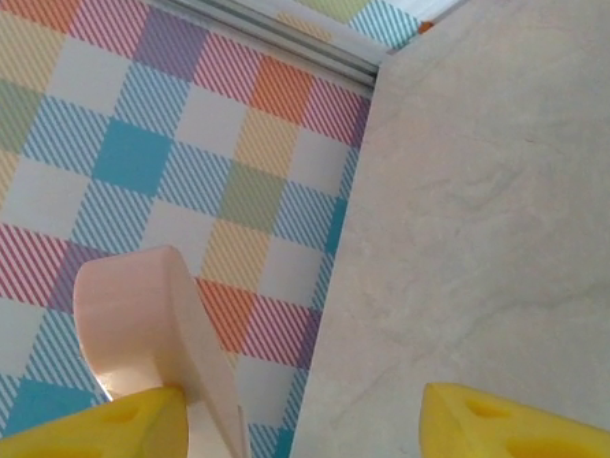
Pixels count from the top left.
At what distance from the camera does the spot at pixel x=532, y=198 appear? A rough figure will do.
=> about 43 cm
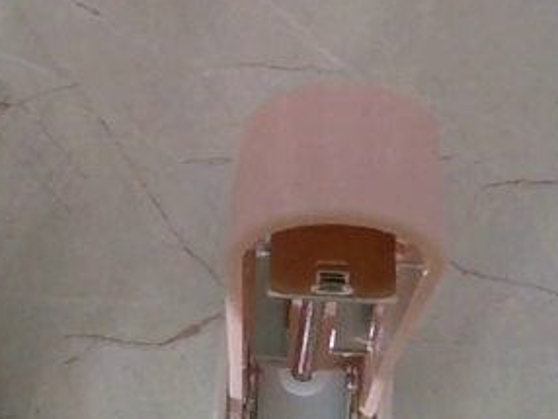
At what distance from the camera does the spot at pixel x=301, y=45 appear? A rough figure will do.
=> about 14 cm
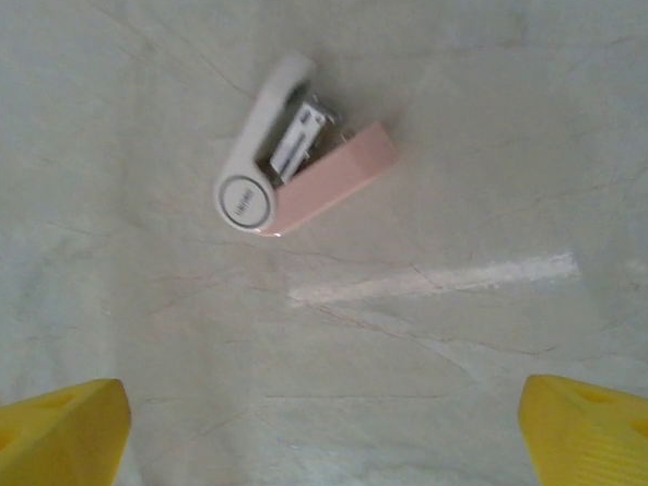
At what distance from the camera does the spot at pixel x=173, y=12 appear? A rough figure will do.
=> about 17 cm
